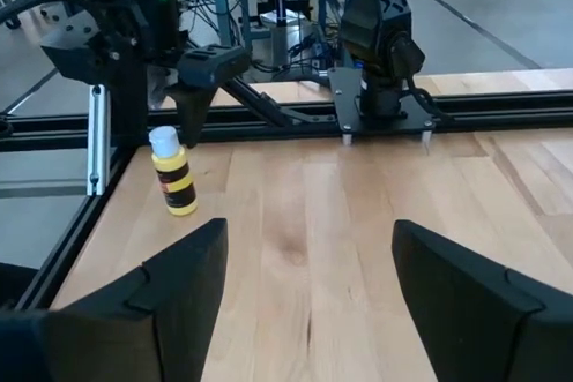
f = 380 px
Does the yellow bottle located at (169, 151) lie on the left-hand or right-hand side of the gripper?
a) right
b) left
b
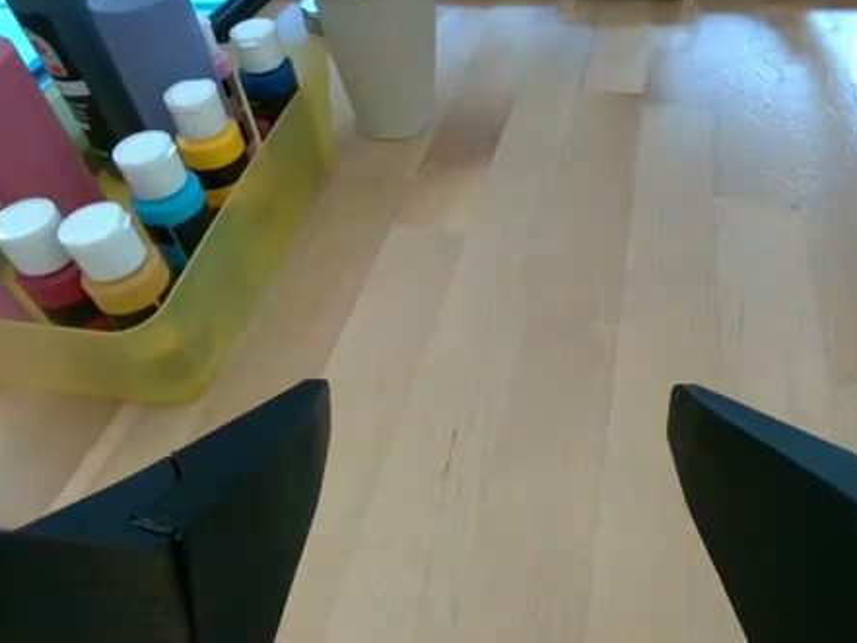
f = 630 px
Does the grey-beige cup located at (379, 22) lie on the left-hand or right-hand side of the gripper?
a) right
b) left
b
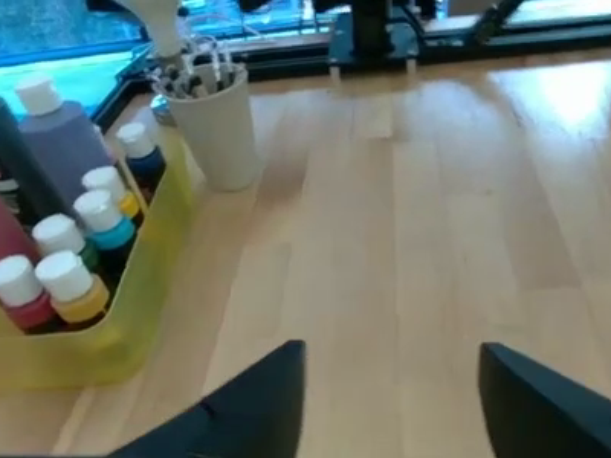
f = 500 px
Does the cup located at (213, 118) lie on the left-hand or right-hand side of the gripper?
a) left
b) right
a
